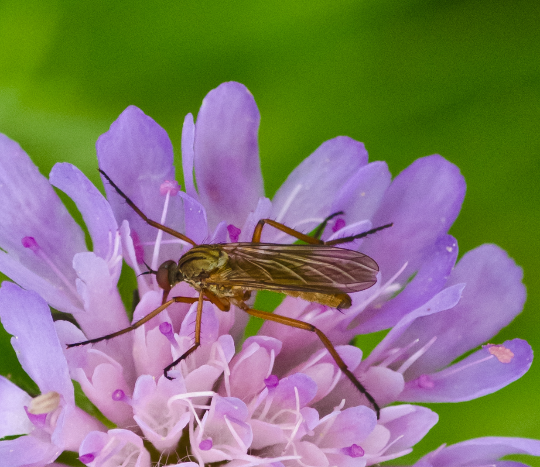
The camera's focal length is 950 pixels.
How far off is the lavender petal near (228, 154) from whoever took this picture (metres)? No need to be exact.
~0.04 metres.

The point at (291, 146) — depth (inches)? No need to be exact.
~2 inches.

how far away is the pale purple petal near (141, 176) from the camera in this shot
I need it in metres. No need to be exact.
~0.04 metres.

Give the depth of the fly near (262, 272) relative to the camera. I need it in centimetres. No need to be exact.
~4 centimetres.

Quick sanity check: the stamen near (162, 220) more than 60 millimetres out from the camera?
No.

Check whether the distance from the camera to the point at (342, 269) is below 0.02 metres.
No.

